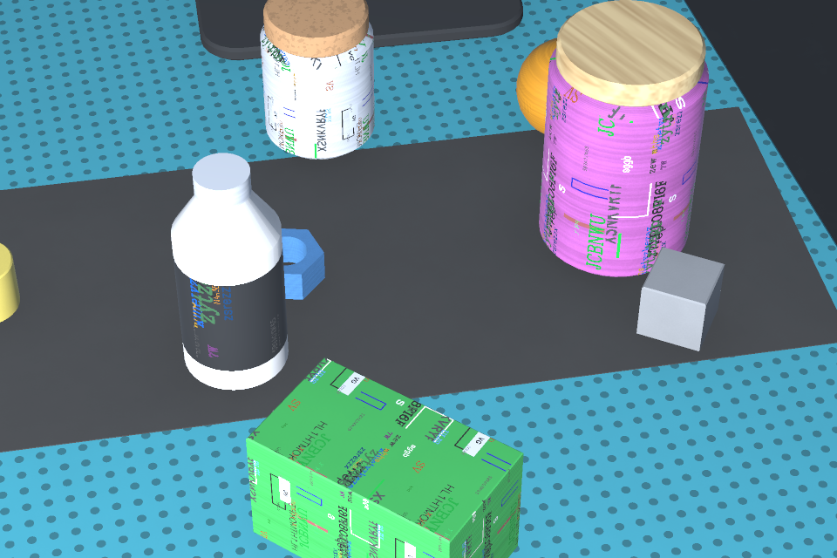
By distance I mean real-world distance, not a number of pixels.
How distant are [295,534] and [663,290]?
0.833ft

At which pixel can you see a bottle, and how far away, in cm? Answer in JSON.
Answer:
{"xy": [229, 278], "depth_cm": 103.1}

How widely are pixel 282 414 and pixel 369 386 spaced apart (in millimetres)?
47

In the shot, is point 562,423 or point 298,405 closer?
point 298,405

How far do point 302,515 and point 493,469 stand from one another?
0.332ft

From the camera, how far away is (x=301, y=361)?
43.52 inches

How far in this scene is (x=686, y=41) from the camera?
3.567 ft

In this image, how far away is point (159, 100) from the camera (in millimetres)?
1277

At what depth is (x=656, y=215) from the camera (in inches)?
44.14

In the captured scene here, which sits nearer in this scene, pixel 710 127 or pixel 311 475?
pixel 311 475

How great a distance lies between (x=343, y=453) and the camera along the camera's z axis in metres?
0.96

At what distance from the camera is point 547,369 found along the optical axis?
1102 mm

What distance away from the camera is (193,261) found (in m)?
1.03

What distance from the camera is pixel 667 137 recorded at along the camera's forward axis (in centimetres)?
108.2

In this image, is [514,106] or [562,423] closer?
[562,423]

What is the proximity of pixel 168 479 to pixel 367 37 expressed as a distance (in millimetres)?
313

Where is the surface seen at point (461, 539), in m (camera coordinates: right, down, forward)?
(0.020, 0.123, 0.932)

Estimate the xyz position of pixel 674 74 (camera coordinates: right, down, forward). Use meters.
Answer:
(0.138, -0.111, 1.065)

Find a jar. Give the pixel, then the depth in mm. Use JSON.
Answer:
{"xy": [317, 76], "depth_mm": 1181}
